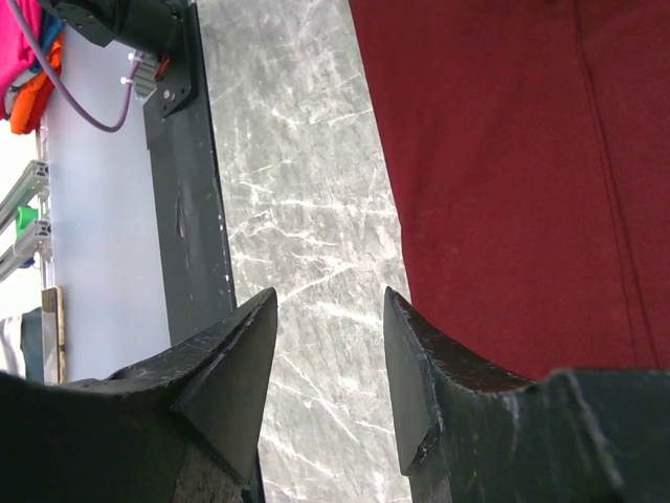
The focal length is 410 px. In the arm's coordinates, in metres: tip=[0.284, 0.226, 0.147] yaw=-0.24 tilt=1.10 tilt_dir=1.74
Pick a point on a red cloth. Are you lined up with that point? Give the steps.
Red cloth: at (521, 110)
Where the gripper would land if lowered straight down: (468, 293)
Offset right in the image ≈ 0.035 m
Offset up in the image ≈ 0.105 m
Image right, in the arm's axes = (cos(yaw), sin(yaw)) = (cos(-0.24), sin(-0.24)) = (0.971, -0.238)
Image up, in the arm's axes = (-sin(yaw), cos(yaw)) = (0.238, 0.971)
Move = offset right × image right + offset up × image up = 0.035 × (0.971, -0.238) + 0.105 × (0.238, 0.971) = (0.059, 0.094) m
Goal = tip + move = (0.284, 0.226) + (0.059, 0.094) = (0.343, 0.320) m
Distance to move = √(0.059² + 0.094²) = 0.111 m
Lined up (within 0.02 m)? 0.111 ≥ 0.02, so no
